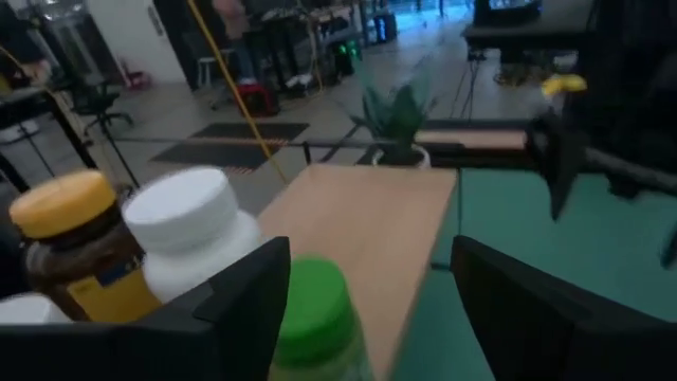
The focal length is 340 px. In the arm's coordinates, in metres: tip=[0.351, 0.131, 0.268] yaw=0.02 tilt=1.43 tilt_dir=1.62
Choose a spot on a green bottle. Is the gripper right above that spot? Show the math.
Green bottle: pixel (312, 312)
Going straight down, the gripper lands: below the picture
Error right in the picture ≈ -0.029 m
Error up in the picture ≈ 0.012 m
Picture right, in the arm's axes = (cos(yaw), sin(yaw)) = (cos(0.02), sin(0.02)) = (1.000, 0.020)
Picture up, in the arm's axes = (-sin(yaw), cos(yaw)) = (-0.020, 1.000)
Move = error right * picture right + error up * picture up = -0.029 * (1.000, 0.020) + 0.012 * (-0.020, 1.000) = (-0.029, 0.011) m
Goal = tip + move = (0.351, 0.131) + (-0.029, 0.011) = (0.322, 0.142) m
Length of the move = sqrt((-0.029)^2 + 0.011^2) = 0.031 m
Lined up (within 0.02 m)? 0.031 >= 0.02, so no
